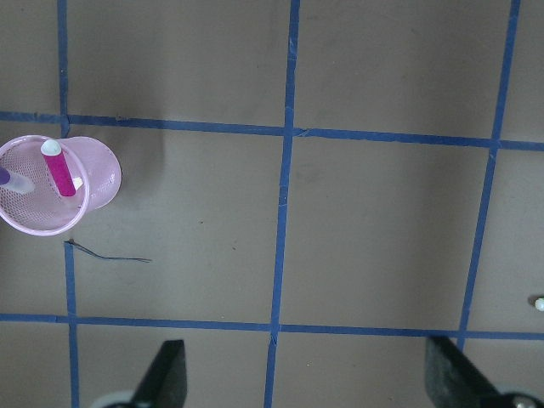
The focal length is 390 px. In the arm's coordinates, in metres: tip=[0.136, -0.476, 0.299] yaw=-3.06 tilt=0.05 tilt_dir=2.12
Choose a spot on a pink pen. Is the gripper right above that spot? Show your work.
Pink pen: at (52, 150)
Spot straight below the gripper: (278, 217)
Gap right in the image ≈ -0.192 m
Gap up in the image ≈ 0.084 m
Image right, in the arm's axes = (cos(yaw), sin(yaw)) = (cos(-3.06), sin(-3.06)) = (-0.997, -0.082)
Image up, in the arm's axes = (-sin(yaw), cos(yaw)) = (0.082, -0.997)
Move = gap right * image right + gap up * image up = -0.192 * (-0.997, -0.082) + 0.084 * (0.082, -0.997) = (0.198, -0.068) m
New position = tip + move = (0.136, -0.476) + (0.198, -0.068) = (0.334, -0.544) m
Length of the move = sqrt(0.198^2 + (-0.068)^2) = 0.209 m
Lined up (within 0.02 m)? 0.209 >= 0.02, so no
